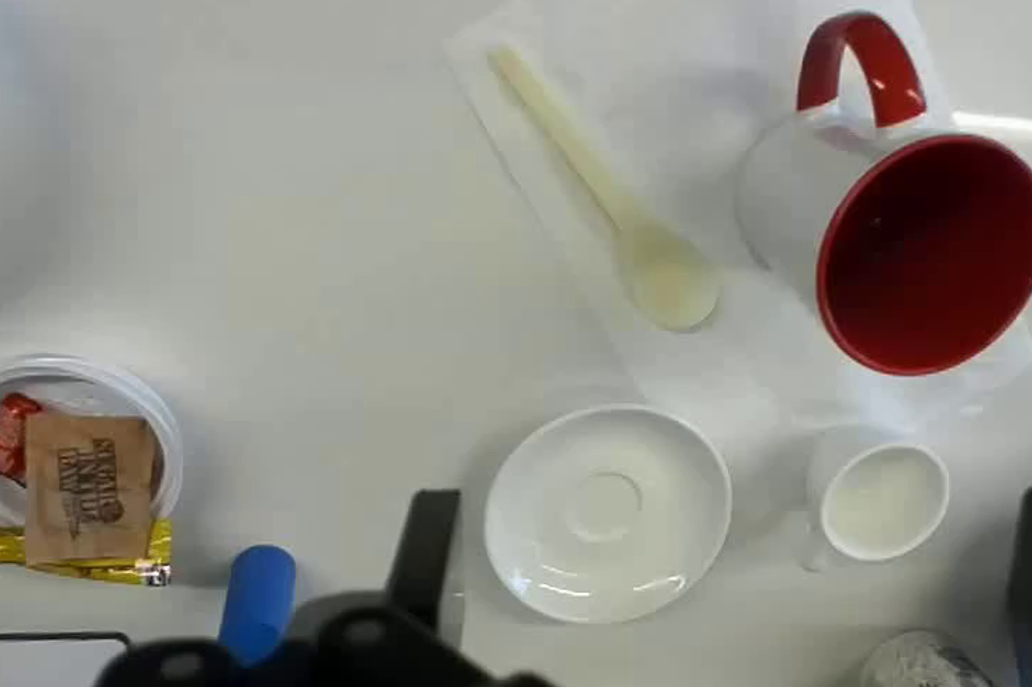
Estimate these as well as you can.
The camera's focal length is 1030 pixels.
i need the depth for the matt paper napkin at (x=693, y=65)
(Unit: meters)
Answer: I'd estimate 0.427 meters.
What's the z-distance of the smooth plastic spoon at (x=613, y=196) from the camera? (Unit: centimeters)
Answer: 44.4 centimeters from the camera.
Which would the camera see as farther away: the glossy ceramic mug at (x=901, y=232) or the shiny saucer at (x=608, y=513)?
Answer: It's the shiny saucer.
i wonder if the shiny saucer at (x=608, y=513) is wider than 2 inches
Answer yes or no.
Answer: Yes.
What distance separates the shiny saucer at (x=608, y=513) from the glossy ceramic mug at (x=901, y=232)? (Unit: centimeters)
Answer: approx 18.9 centimeters
